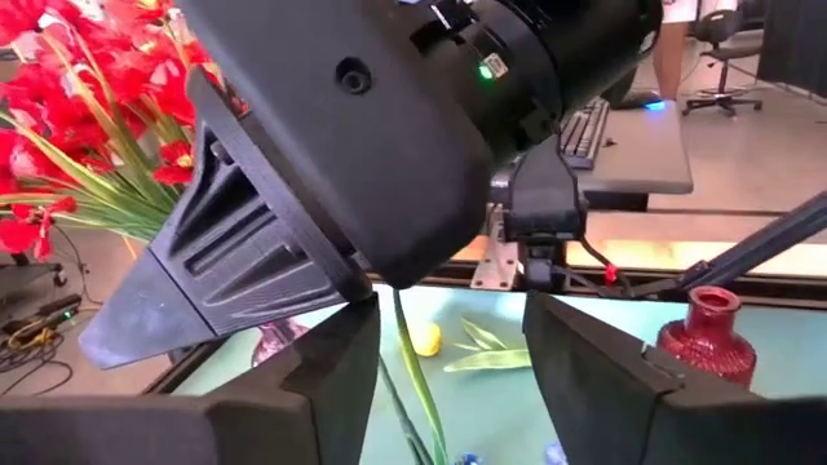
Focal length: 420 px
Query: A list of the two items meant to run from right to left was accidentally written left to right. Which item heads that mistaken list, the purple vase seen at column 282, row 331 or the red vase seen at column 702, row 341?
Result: the purple vase
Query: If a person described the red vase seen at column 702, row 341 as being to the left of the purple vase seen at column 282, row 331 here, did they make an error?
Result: yes
